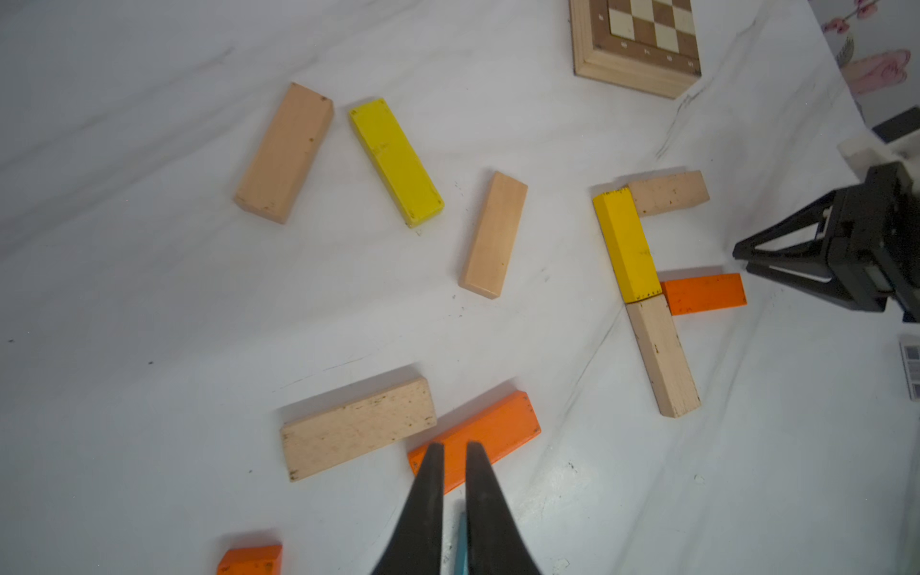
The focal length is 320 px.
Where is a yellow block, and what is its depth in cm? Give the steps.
Pixel: (391, 152)
Edges: (365, 104), (428, 218)
Span in the image = √((428 - 365)² + (218 - 104)²) = 130 px
Real span ≈ 9.0 cm
Distance from the camera = focal length × real span / span in the image = 320 × 9.0 / 130 = 22.2 cm
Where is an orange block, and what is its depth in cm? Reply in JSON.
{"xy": [503, 428], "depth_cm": 21.7}
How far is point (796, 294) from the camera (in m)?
0.33
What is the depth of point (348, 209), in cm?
23.0
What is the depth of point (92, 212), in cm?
19.2
